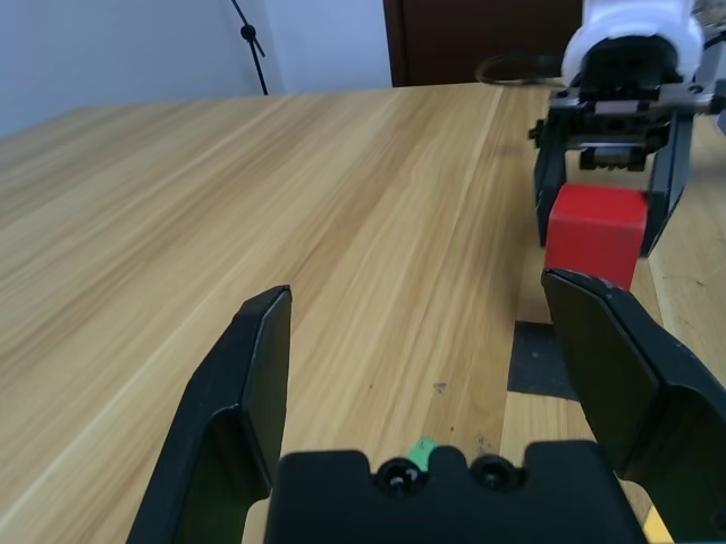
Given point [666, 432] and point [351, 341], the farther one from the lens is point [351, 341].
The distance between the lens and point [382, 430] is 226 mm.
The vector from point [382, 430] to point [666, 432] has a length of 165 mm.
Subtracting the depth of point [279, 243] from that of point [339, 92] gives 346 mm.
From the viewpoint of this photo, point [477, 169] is 446 mm away.
The direct distance between point [351, 341] and point [279, 243] works out to 141 mm.
Point [477, 169] and point [339, 92] are 376 mm apart.
Point [275, 316] sits 105 mm from the camera.
